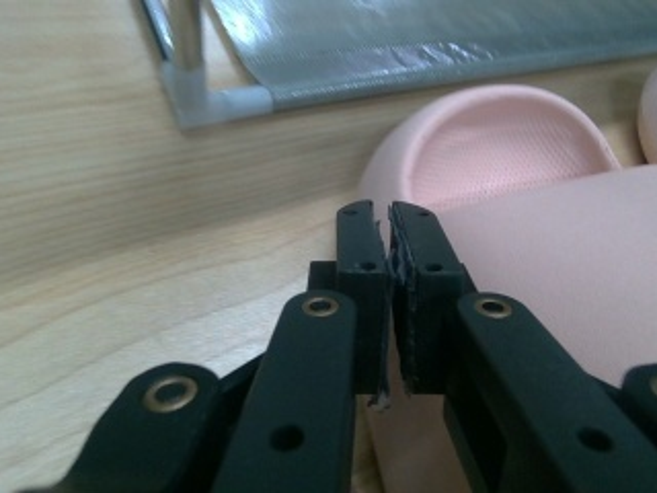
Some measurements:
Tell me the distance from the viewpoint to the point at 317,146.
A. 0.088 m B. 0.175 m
B
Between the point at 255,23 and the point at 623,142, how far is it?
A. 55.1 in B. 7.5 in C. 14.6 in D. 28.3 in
B
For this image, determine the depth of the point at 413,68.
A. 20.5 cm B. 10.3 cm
A
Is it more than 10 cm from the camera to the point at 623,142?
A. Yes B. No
A
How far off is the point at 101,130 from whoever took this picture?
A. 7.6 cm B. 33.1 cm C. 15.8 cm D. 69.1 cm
C
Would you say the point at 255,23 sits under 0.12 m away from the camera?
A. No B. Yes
A
